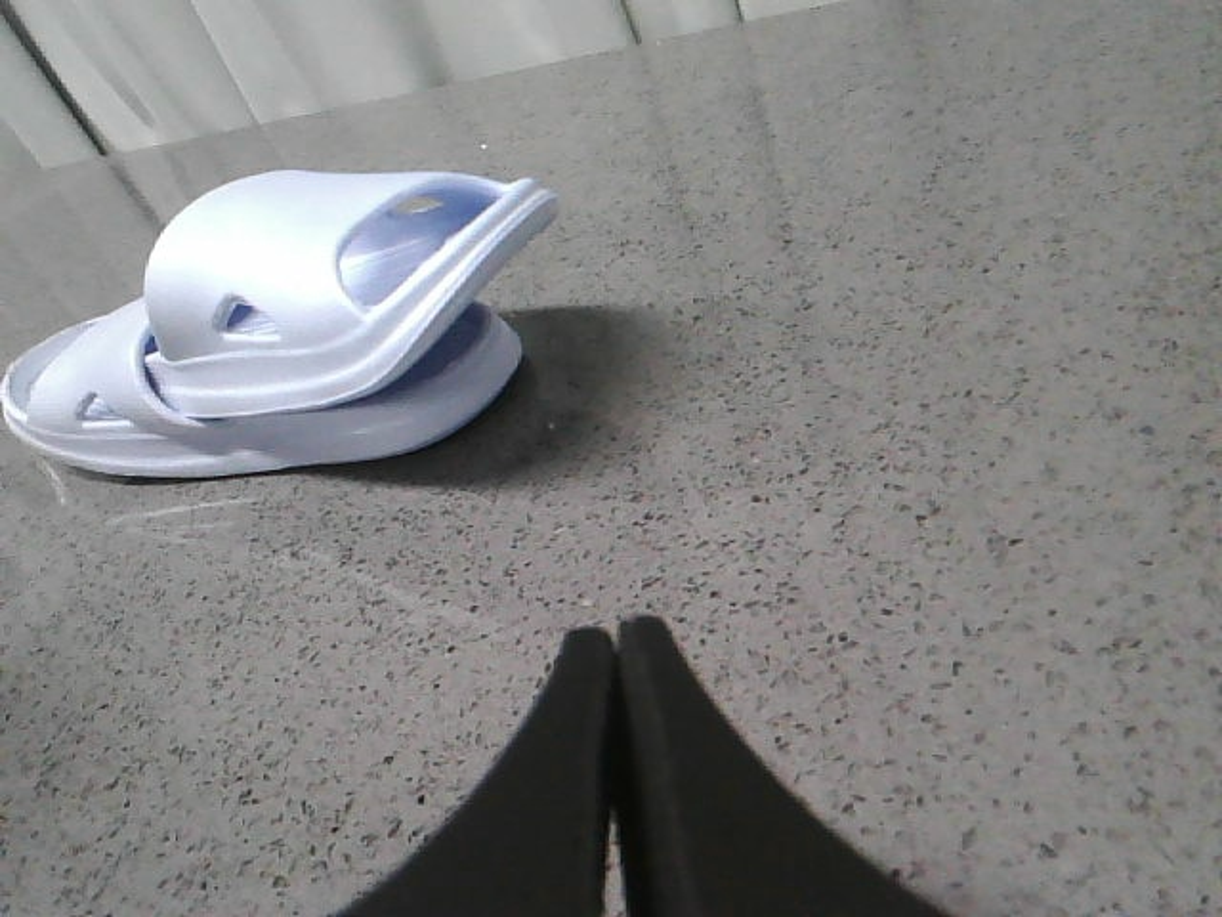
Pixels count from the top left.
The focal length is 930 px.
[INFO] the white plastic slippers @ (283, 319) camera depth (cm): 27.1
